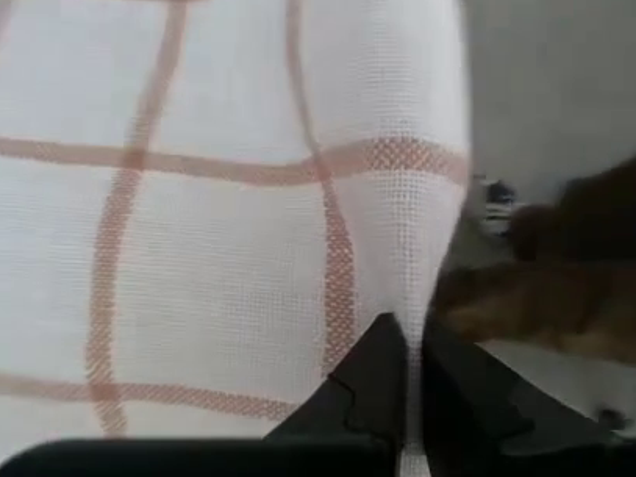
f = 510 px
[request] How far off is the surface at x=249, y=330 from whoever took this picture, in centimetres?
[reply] 17.2 centimetres
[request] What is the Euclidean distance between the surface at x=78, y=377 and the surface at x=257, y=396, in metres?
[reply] 0.066 metres
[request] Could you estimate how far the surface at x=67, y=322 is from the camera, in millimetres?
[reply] 187 millimetres
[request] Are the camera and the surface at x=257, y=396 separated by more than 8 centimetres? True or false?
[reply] true
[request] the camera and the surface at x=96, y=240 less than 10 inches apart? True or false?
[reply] true
